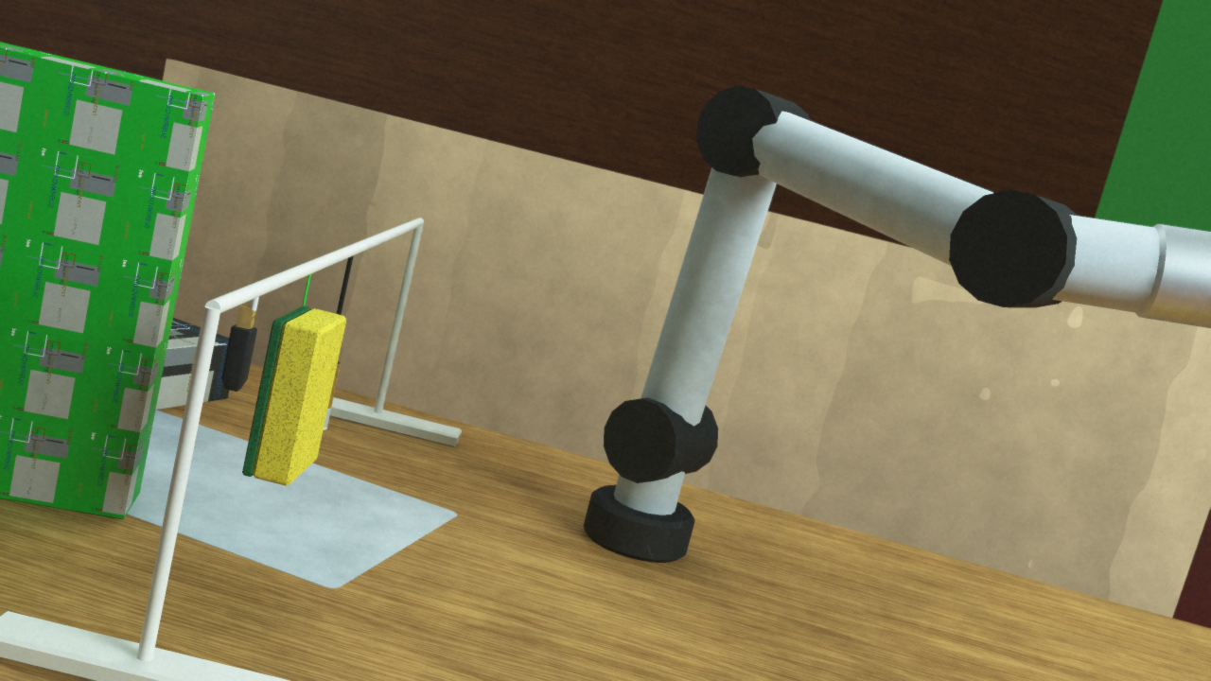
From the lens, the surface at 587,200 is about 57.4 inches away.
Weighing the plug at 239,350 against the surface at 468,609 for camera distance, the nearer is the plug at 239,350.
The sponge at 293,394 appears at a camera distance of 29.0 inches.
